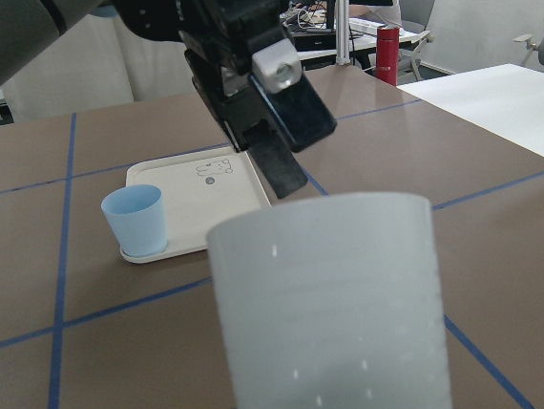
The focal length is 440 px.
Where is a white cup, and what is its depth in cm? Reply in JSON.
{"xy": [327, 288], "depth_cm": 10.0}
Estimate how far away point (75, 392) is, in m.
0.433
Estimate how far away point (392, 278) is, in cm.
10.4
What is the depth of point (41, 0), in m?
0.234
